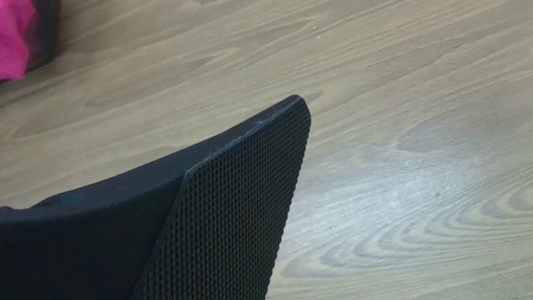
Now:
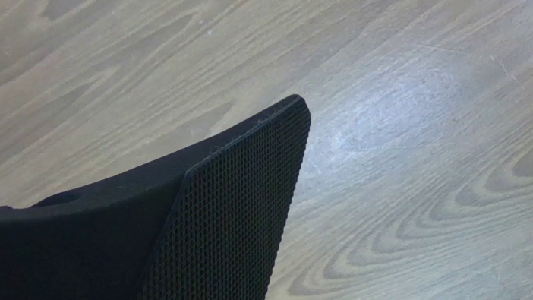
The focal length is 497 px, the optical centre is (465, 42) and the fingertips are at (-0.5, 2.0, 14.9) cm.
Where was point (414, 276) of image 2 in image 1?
[431, 269]
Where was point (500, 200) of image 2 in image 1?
[518, 217]
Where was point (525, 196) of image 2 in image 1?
out of view
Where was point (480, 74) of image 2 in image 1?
[523, 111]
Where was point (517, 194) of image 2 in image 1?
out of view
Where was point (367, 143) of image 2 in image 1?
[418, 147]
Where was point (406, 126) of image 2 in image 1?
[453, 140]
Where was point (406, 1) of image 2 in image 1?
[478, 43]
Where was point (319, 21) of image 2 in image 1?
[405, 45]
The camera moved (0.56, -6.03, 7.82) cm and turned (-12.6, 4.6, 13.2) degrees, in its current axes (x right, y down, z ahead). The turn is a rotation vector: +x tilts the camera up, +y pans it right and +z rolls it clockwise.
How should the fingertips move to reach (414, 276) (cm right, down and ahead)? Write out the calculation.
Match in image 1: (431, 269)
Lens distortion: small
Corrected for the turn = (431, 269) rotated by (12.6, -4.6, -13.2) degrees = (432, 155)
Disparity in y = 155 - 276 = -121 px
Pixels from centre = 155 - 42 = 113 px
Depth = (focal length * move down - pixels from centre * move ahead) / disparity = (497 * (-6.03) - 113 * 7.82) / (-121) = (-2996.91 - 883.66) / (-121) = -3880.57 / (-121) = 32.1 cm
Right of the camera ~ -3.3 cm
Down from the camera ~ 15.3 cm
Offset = (right, down, depth) - fingertips = (-3.3, 15.3, 32.1) - (-0.5, 2.0, 14.9) = (-2.8, 13.3, 17.2) cm
Would the fingertips close on that exact spot? no
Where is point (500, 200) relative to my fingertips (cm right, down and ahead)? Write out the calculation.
Match in image 1: (518, 217)
Lens distortion: small
Corrected for the turn = (518, 217) rotated by (12.6, -4.6, -13.2) degrees = (501, 90)
Disparity in y = 90 - 200 = -110 px
Pixels from centre = 90 - 42 = 48 px
Depth = (focal length * move down - pixels from centre * move ahead) / disparity = (497 * (-6.03) - 48 * 7.82) / (-110) = (-2996.91 - 375.36) / (-110) = -3372.27 / (-110) = 30.7 cm
Right of the camera = (x - centre x) * depth / focal length = (500 - 465) * 30.7 / 497 = 2.2 cm
Down from the camera = (y - centre y) * depth / focal length = (200 - 42) * 30.7 / 497 = 9.8 cm
Offset = (right, down, depth) - fingertips = (2.2, 9.8, 30.7) - (-0.5, 2.0, 14.9) = (2.7, 7.8, 15.8) cm
Would the fingertips close on that exact spot? no
